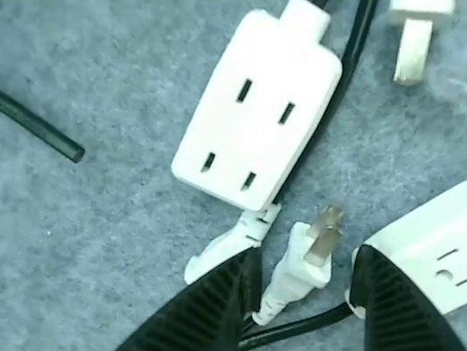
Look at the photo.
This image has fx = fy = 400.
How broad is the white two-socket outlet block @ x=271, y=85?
The white two-socket outlet block @ x=271, y=85: about 0.029 metres.
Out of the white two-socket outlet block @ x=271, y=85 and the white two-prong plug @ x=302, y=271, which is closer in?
The white two-socket outlet block is closer to the camera.
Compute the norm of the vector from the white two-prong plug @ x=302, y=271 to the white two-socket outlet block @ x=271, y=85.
About 0.056 metres apart.
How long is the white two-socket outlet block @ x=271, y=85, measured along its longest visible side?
0.055 metres.
